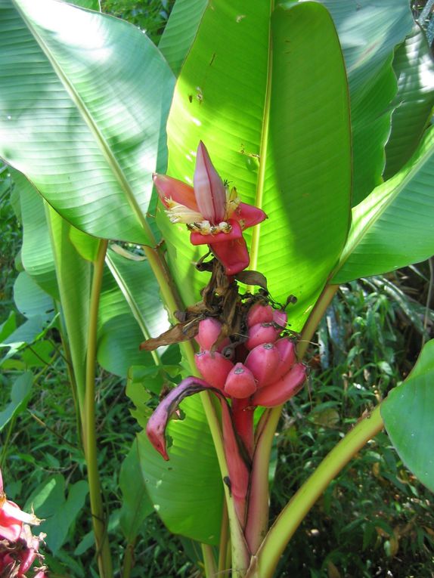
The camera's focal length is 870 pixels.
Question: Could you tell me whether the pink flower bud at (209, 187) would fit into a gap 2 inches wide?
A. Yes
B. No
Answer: A.

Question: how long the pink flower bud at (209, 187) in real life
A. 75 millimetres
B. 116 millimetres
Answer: A.

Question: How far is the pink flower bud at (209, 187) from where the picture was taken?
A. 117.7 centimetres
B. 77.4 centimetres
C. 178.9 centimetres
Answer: B.

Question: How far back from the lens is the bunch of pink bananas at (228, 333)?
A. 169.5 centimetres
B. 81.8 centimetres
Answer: B.

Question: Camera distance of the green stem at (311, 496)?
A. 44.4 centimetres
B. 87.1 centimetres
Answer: B.

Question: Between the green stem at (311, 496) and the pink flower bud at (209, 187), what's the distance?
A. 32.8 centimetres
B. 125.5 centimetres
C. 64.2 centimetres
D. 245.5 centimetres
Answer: A.

